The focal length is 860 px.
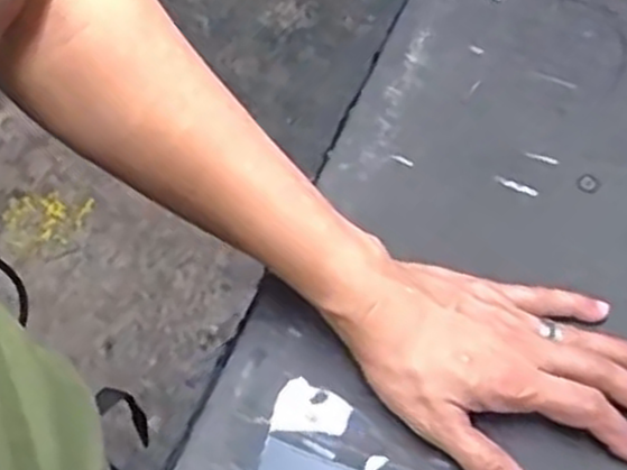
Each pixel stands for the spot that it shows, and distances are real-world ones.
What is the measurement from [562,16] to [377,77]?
162mm

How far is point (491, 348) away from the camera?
471 mm

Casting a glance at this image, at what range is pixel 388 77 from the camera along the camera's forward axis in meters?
0.602

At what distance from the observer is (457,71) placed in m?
0.620

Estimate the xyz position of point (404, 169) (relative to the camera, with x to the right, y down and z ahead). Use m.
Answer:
(0.059, -0.044, 0.574)

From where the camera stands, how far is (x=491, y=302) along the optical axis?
1.615 feet

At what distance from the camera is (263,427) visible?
0.469 metres

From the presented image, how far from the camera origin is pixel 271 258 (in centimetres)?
45.4

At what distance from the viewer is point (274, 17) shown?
1838 millimetres

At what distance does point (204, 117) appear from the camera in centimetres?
41.2

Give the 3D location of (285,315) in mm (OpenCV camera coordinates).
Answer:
(-18, 47, 509)

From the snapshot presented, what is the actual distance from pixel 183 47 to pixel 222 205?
0.082 m

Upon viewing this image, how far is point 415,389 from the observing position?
459mm

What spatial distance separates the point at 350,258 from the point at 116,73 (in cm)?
15.6

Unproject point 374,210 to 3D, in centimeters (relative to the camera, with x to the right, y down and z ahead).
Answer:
(3.8, -1.7, 56.2)
